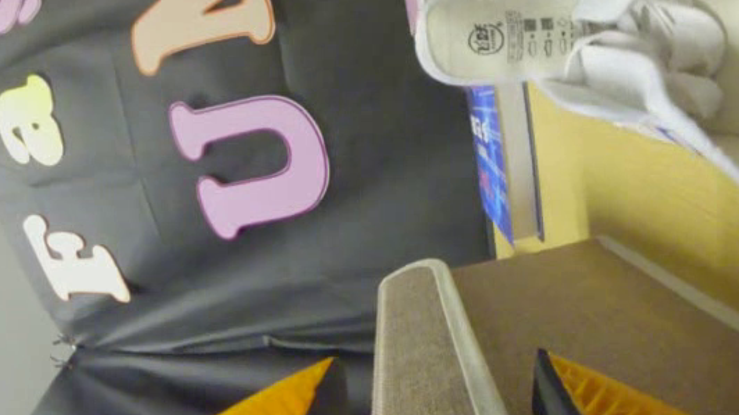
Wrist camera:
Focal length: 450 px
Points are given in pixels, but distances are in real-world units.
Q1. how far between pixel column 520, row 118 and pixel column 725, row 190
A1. I get 301 millimetres.

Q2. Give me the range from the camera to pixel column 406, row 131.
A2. Around 877 millimetres.

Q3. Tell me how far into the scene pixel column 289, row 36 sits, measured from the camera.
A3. 815 millimetres from the camera.

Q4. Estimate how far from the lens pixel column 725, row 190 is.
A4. It's roughly 166 millimetres from the lens.

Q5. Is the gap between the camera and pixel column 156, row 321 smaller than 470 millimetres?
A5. Nope.

